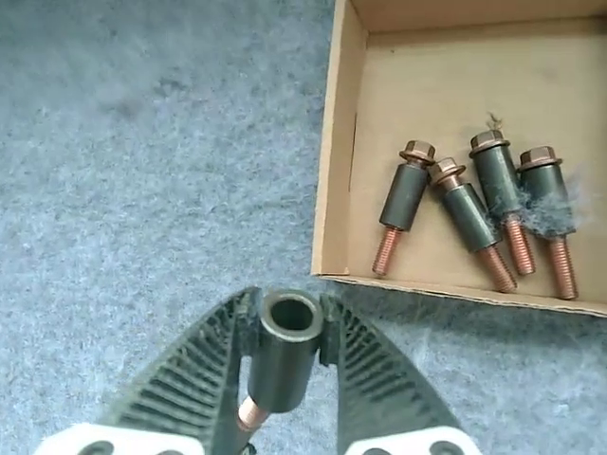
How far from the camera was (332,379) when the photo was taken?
0.783 feet

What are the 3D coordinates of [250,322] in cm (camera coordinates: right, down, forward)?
(-1.6, 2.4, 10.8)

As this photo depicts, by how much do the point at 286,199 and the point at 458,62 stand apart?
0.409ft

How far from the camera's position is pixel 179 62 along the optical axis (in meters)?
0.302

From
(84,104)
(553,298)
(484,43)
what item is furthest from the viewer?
(84,104)

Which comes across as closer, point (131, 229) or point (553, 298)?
point (553, 298)

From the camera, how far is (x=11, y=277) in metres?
0.328

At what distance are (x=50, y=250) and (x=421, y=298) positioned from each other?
0.270m

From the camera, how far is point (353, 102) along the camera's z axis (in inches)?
9.67

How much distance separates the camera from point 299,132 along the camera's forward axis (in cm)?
26.6

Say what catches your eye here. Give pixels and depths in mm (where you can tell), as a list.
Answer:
- box (334,142): 222 mm
- bolt (248,412)

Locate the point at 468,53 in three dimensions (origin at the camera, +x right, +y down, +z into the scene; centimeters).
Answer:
(8.4, -9.6, 23.7)

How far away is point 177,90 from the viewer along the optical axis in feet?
0.983

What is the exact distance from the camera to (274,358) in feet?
0.364

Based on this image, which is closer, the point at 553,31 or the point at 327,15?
the point at 553,31

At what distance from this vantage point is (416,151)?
22.5cm

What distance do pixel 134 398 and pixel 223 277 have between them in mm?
188
